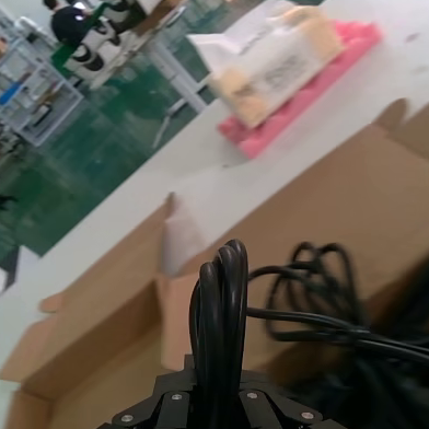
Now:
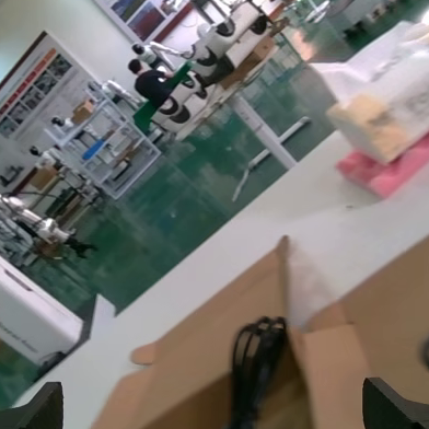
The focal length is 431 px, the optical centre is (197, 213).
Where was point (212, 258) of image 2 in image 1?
[114, 213]
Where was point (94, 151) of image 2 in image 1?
[11, 95]
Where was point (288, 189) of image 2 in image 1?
[181, 147]
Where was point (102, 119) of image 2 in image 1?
[17, 60]
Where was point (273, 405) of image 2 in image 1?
[150, 338]
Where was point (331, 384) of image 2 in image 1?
[181, 318]
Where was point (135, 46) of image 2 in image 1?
out of view
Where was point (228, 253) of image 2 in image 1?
[127, 207]
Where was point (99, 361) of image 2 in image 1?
[12, 312]
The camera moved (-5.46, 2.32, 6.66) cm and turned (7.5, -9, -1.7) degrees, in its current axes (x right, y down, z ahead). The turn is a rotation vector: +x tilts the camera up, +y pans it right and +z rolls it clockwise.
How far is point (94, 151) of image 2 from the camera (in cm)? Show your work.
Same point in image 1: (11, 95)
Lens distortion: small
Without the rotation = (11, 95) rotated by (-7.5, 9, 1.7) degrees = (93, 154)
Parallax in y = 154 − 151 = 3 px, too small to triangulate
Depth by eye ≈ 646.2 cm
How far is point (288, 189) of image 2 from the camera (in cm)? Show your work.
Same point in image 1: (181, 147)
Lens distortion: small
Without the rotation = (181, 147) rotated by (-7.5, 9, 1.7) degrees = (250, 204)
Parallax in x = 250 − 288 = -38 px
Pixels from centre = 250 − 197 = 53 px
Depth = (focal length × move right − pixels from centre × move ahead) ÷ parallax = (431 × (-5.46) − 53 × 6.66) ÷ (-38) = (-2353.26 − 352.98) ÷ (-38) = -2706.24 ÷ (-38) = 71.2 cm
